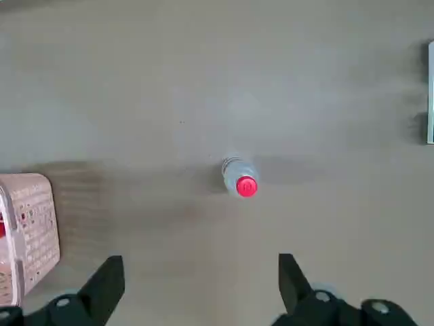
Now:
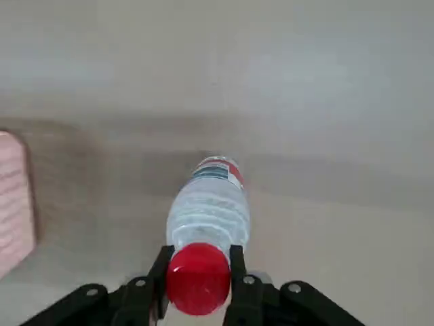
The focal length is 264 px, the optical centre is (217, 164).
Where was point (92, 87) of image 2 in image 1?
[96, 135]
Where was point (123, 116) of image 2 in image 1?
[119, 151]
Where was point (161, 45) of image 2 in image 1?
[140, 102]
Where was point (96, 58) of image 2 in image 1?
[97, 116]
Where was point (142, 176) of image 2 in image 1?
[137, 191]
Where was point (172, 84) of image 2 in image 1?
[150, 126]
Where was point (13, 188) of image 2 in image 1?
[46, 211]
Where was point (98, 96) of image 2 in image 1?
[101, 141]
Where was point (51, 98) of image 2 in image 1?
[67, 146]
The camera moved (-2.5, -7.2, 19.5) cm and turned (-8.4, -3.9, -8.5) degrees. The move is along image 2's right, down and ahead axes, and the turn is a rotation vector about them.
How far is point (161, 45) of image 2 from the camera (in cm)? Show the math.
In image 1: (140, 102)
Lens distortion: small
With the camera's turn undone = (140, 102) rotated by (8.4, 3.9, 8.5) degrees = (169, 51)
Disparity in x = 169 − 161 = 8 px, too small to triangulate
Depth ≈ 38.5 cm
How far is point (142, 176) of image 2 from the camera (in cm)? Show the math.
In image 1: (137, 191)
Lens distortion: small
With the camera's turn undone = (137, 191) rotated by (8.4, 3.9, 8.5) degrees = (156, 142)
Disparity in y = 142 − 176 = -34 px
Pixels from centre = 142 − 164 = -22 px
Depth = (focal length × move down − pixels from centre × move ahead) / disparity = (264 × (-7.2) − (-22) × 19.5) / (-34) = (-1900.8 − (-429)) / (-34) = -1471.8 / (-34) = 43.3 cm
